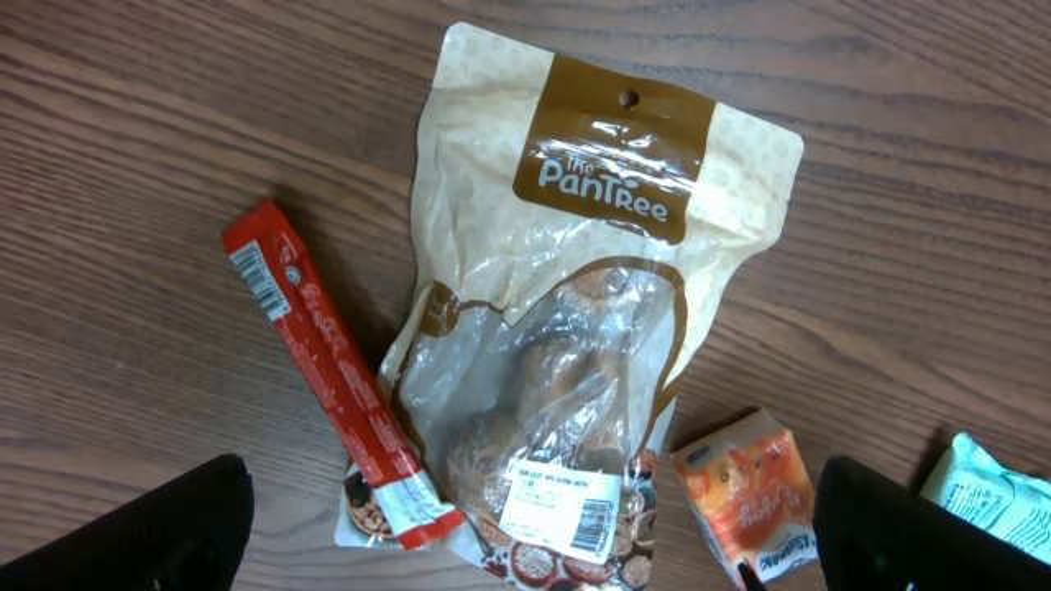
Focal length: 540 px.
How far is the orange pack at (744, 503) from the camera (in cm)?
24.5
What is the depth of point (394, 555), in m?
0.264
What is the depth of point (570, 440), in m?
0.220
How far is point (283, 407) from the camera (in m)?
0.241
